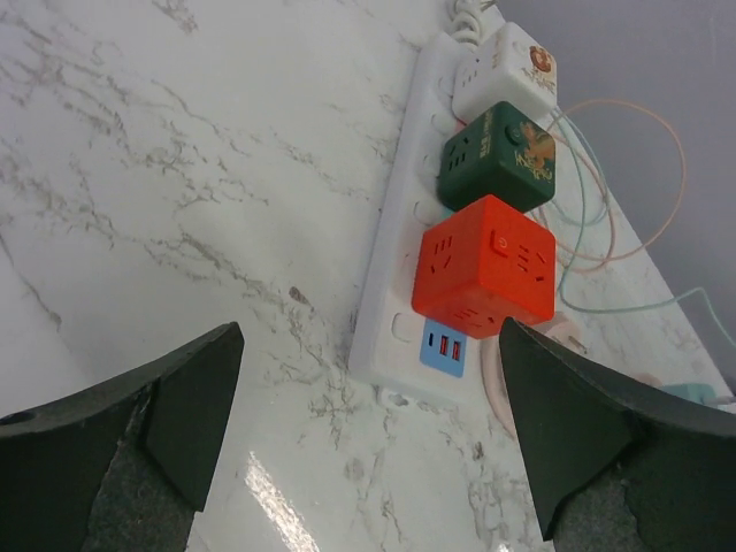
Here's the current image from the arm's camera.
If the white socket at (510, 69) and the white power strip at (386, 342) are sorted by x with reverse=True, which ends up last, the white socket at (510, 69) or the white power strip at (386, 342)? the white power strip
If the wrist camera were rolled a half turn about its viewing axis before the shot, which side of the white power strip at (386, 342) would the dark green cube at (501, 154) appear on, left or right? left
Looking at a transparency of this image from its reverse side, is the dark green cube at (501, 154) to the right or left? left
